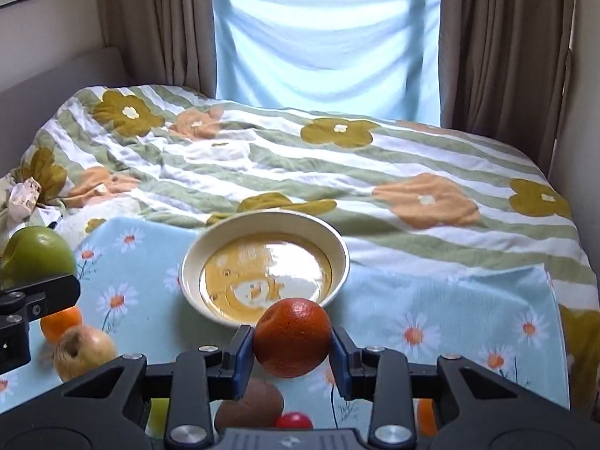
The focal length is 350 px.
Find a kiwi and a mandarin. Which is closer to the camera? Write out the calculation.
Kiwi: at (250, 408), depth ≈ 27.0 cm
Mandarin: at (292, 338), depth ≈ 12.5 cm
Compare the depths: 12.5 < 27.0
Closer: mandarin
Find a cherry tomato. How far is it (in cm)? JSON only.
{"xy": [295, 419], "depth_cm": 26.8}
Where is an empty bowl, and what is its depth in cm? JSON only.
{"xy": [192, 270], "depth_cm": 41.8}
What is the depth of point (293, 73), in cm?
155.1
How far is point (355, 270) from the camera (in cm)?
43.6
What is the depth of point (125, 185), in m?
1.034
